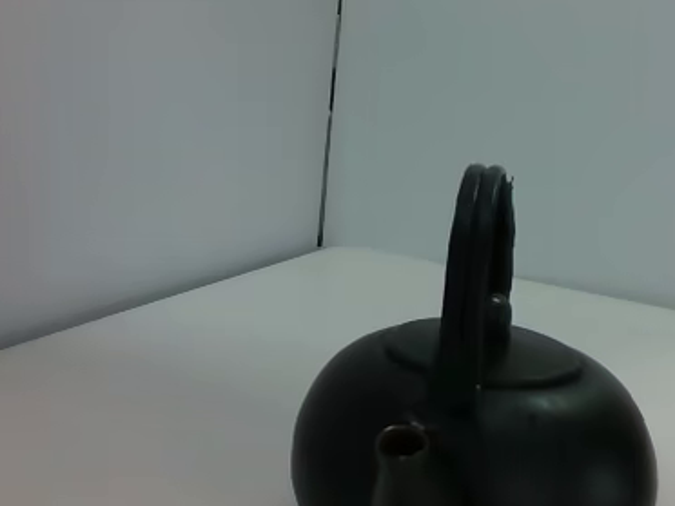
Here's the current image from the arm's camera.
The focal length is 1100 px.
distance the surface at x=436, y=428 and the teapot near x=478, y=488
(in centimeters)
2.3 centimeters
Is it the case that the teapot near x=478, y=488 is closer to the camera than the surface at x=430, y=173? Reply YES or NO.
YES
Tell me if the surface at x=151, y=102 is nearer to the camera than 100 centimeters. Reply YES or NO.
YES
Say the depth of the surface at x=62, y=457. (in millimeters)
505 millimeters
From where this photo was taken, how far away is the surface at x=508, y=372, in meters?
0.385 meters
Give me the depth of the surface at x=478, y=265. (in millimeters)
373 millimeters
